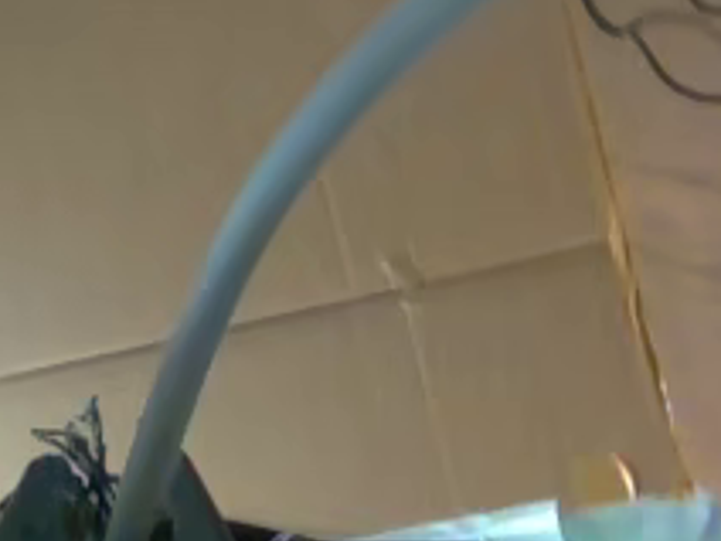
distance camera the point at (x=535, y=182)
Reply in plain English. 38.6 inches or so.
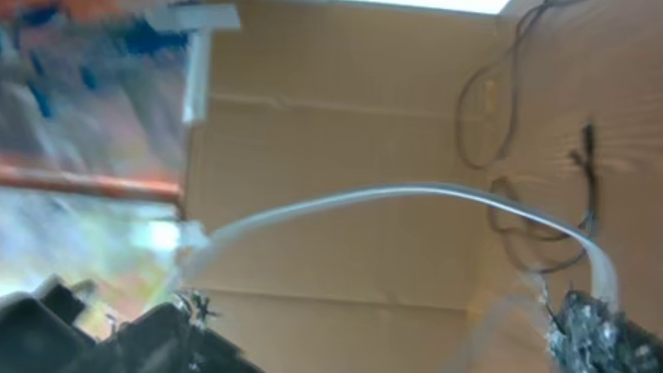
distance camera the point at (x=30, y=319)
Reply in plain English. 8.9 inches or so.
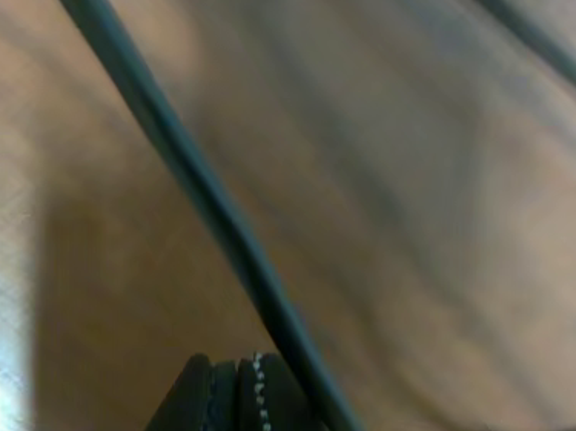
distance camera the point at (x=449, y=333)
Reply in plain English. 5.7 inches or so.
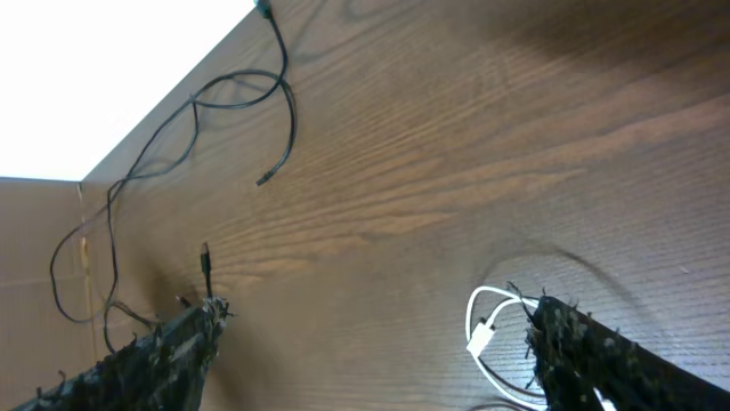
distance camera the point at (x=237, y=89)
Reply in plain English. 20.2 inches or so.
